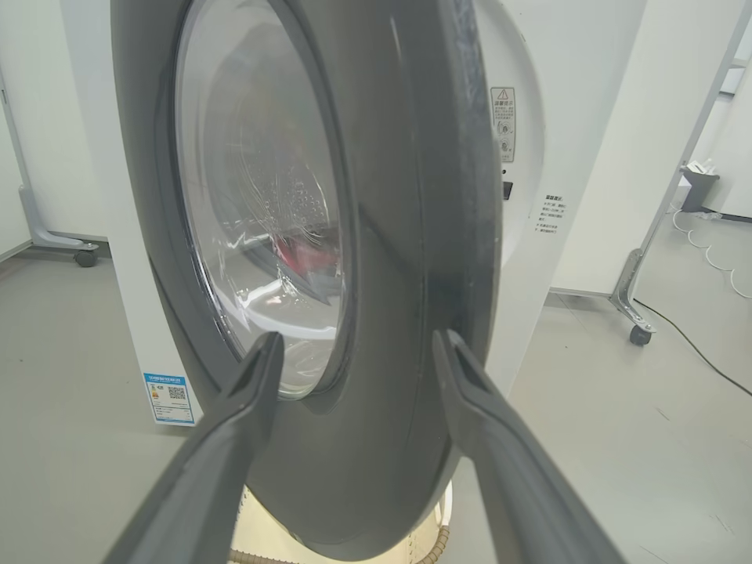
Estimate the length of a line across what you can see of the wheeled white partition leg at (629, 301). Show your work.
True size ≈ 23.6 cm
Edges: (624, 265), (637, 344)
Apparent size = sqrt((637 - 624)^2 + (344 - 265)^2) = 80 px
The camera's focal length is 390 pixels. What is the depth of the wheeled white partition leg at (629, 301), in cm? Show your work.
Distance = focal length * true size / apparent size = 390 * 23.6 / 80 = 115.0 cm
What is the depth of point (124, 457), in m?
0.597
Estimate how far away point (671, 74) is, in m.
0.857
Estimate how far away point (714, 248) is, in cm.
195.8
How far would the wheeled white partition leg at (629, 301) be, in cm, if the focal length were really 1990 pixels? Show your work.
Distance = focal length * true size / apparent size = 1990 * 23.6 / 80 = 587.0 cm
